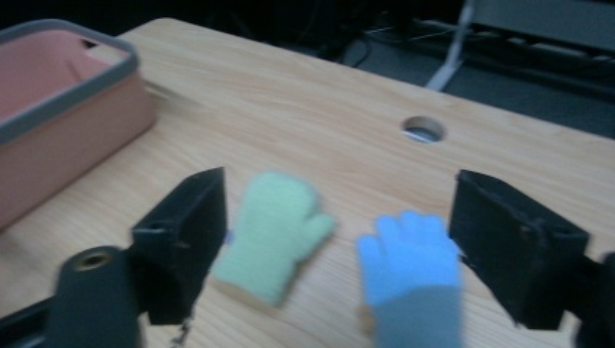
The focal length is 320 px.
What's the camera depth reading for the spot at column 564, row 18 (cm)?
123.8 centimeters
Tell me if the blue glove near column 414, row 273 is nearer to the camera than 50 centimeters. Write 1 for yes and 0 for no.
1
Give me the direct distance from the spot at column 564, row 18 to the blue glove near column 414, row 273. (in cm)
153.4 centimeters
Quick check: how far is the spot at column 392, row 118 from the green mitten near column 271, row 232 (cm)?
21.8 centimeters
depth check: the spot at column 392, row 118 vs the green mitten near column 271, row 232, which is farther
the spot at column 392, row 118
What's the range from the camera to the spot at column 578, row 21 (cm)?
121.7 centimeters
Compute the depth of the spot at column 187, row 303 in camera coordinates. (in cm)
6.9 centimeters
